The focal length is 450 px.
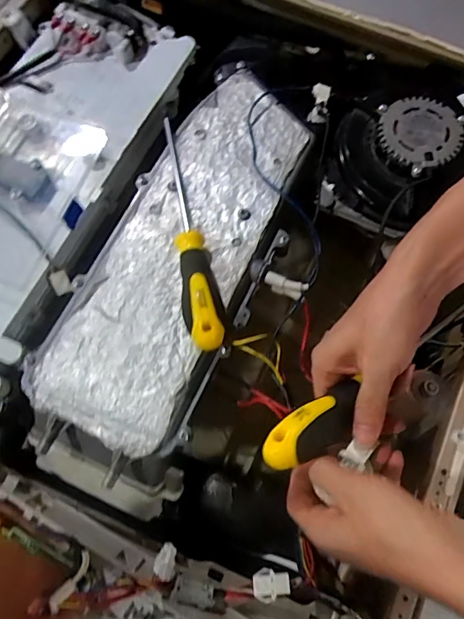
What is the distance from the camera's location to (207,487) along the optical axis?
0.411m

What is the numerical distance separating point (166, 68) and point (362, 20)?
8.57 inches

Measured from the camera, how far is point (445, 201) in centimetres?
29.5

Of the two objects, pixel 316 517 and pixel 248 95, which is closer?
pixel 316 517

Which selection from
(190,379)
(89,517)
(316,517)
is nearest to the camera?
(316,517)

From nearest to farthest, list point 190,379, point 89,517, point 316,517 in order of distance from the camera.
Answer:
point 316,517 → point 190,379 → point 89,517

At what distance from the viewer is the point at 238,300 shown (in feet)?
1.276

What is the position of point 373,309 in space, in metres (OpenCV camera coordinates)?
(0.095, 0.000, 0.294)

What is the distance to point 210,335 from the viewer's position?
1.122 ft

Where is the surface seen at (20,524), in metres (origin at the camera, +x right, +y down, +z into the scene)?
(-0.181, 0.185, 0.389)

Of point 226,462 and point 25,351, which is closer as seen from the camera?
point 25,351

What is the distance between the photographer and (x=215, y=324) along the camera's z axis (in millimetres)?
344

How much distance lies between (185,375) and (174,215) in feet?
0.486

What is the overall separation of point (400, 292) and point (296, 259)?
0.222 m

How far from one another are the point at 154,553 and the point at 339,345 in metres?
0.256

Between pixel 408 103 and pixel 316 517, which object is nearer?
pixel 316 517

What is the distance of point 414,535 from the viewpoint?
0.763 feet

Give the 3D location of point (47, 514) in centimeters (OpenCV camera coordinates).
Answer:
(-16.1, 18.0, 39.6)

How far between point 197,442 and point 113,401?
11.6 centimetres

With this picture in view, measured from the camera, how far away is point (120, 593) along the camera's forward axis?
13.76 inches

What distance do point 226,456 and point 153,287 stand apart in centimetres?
18.4

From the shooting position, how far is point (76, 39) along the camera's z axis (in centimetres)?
46.1

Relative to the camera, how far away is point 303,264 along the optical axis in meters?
0.498
